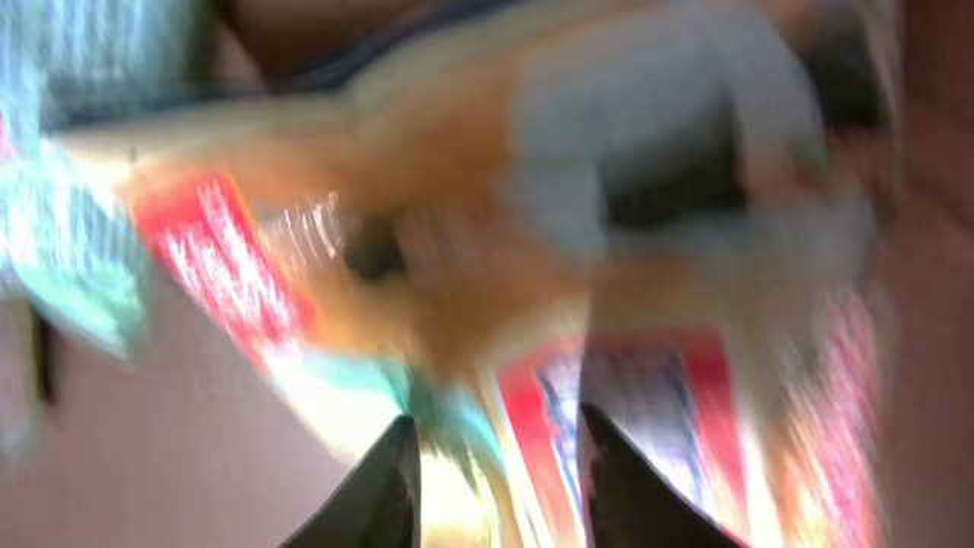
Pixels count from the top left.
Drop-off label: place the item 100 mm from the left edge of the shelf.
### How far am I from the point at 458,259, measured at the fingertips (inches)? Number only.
1.5

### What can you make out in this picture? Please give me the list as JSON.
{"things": ["two dark gripper fingertips", "blurry orange-brown area with red, white, grey and black patches", "pale blue-green shiny item", "plain mauve-brown surface"]}

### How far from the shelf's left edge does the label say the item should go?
The label says it should go 100 mm from the left edge of the shelf.

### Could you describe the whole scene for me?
The photo is very blurry, with a jumble of orange-brown, red, white, grey and black shapes over a mauve-brown surface. Something pale and blue-green with a shine sits at the left, and two dark pointed gripper tips poke in from the bottom edge. It's too blurred to say for sure what the colourful items are.

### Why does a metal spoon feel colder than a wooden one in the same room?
Metal conducts heat away from your hand faster than wood does, so it feels colder even at the same temperature.

